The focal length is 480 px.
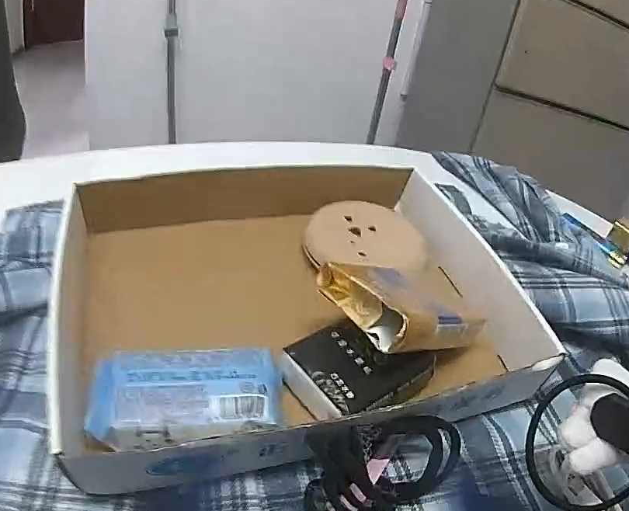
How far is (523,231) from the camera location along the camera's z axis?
0.399 m

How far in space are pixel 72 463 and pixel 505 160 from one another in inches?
42.46

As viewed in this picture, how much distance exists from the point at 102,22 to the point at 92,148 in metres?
0.400

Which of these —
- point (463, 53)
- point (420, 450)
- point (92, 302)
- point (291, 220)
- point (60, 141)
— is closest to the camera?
point (420, 450)

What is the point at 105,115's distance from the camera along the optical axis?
128.0 cm

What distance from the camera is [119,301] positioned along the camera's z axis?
0.822 ft

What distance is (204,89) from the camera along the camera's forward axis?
1301mm

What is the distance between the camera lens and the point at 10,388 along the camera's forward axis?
0.649 ft

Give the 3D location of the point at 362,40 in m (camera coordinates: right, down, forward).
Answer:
(0.131, -0.632, 1.291)

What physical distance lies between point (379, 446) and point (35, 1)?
13.509 ft

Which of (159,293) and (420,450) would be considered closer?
(420,450)

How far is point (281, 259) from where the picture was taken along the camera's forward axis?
0.299 m

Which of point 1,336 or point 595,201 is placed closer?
point 1,336

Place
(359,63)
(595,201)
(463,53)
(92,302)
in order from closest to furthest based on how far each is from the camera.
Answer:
(92,302), (463,53), (595,201), (359,63)

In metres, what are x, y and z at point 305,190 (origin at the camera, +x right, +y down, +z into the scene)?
(-0.006, -0.045, 0.327)

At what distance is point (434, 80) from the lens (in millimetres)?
1223

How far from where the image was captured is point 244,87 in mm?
1323

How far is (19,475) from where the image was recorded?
16.4cm

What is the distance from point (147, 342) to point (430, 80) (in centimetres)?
121.4

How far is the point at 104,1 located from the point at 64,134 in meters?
1.261

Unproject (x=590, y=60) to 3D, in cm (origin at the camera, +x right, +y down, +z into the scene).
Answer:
(59.9, -46.2, 87.5)

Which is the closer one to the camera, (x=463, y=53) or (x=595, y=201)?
(x=463, y=53)

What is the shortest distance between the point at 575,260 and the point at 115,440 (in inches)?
12.21
